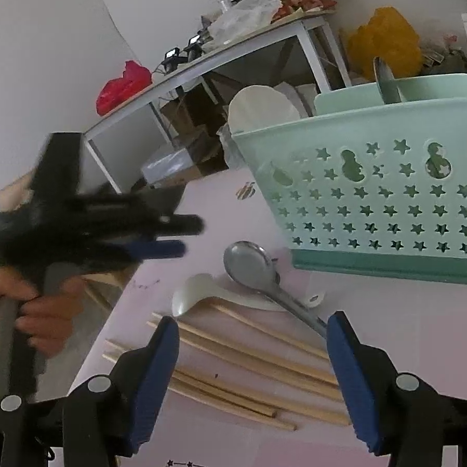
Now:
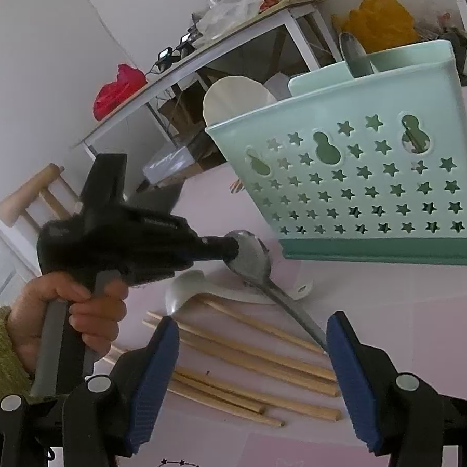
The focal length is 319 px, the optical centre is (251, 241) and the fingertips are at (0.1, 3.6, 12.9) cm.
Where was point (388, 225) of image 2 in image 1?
[401, 243]
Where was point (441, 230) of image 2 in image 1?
[451, 250]
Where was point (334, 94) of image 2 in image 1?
[366, 117]
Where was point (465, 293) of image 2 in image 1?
out of view
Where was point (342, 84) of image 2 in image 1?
[375, 108]
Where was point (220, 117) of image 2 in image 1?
[243, 126]
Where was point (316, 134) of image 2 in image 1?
[344, 152]
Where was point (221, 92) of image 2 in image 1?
[243, 101]
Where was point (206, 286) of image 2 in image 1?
[215, 290]
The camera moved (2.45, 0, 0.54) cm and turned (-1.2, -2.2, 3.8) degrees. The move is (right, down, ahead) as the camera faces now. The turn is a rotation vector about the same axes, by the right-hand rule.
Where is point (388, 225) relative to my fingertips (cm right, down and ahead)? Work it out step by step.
Same point in image 1: (401, 243)
Lens distortion: too large to triangulate
Estimated depth ≈ 22.2 cm
Right of the camera ≈ 10.2 cm
Down from the camera ≈ -1.1 cm
Offset = (right, down, depth) - fingertips = (10.2, -1.1, 22.2) - (0.1, 3.6, 12.9) = (10.1, -4.7, 9.3) cm
Is that point where the fingertips would close? no
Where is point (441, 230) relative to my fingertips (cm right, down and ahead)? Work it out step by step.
Same point in image 1: (451, 250)
Lens distortion: too large to triangulate
Estimated depth ≈ 19.5 cm
Right of the camera ≈ 13.3 cm
Down from the camera ≈ -0.8 cm
Offset = (right, down, depth) - fingertips = (13.3, -0.8, 19.5) - (0.1, 3.6, 12.9) = (13.2, -4.4, 6.6) cm
Is that point where the fingertips would close? no
